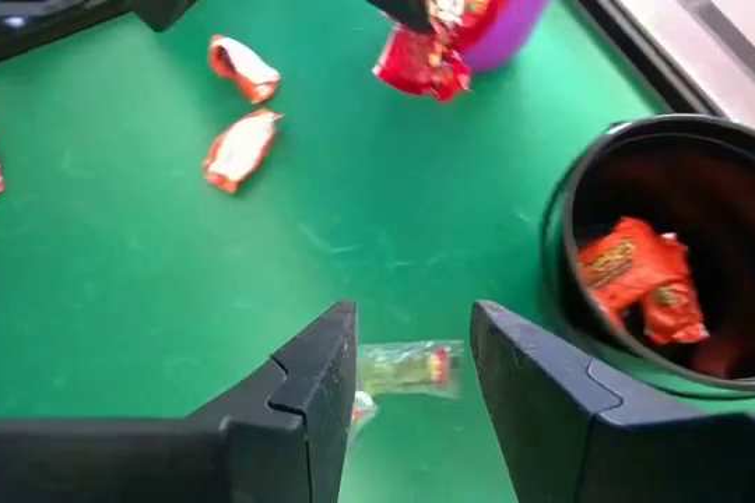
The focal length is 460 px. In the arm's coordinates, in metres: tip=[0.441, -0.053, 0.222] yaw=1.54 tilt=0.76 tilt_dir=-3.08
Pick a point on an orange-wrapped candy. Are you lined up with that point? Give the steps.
Orange-wrapped candy: pixel (238, 64)
Where the gripper would land if lowered vertically: (428, 397)
Error right in the image ≈ -0.154 m
Error up in the image ≈ 0.273 m
Image right, in the arm's axes = (cos(yaw), sin(yaw)) = (cos(1.54), sin(1.54)) = (0.031, 1.000)
Image up, in the arm's axes = (-sin(yaw), cos(yaw)) = (-1.000, 0.031)
Move = error right × image right + error up × image up = -0.154 × (0.031, 1.000) + 0.273 × (-1.000, 0.031) = (-0.278, -0.146) m
Goal = tip + move = (0.441, -0.053) + (-0.278, -0.146) = (0.163, -0.199) m
Length of the move = √((-0.278)² + (-0.146)²) = 0.314 m
Lined up (within 0.02 m)? 0.314 ≥ 0.02, so no
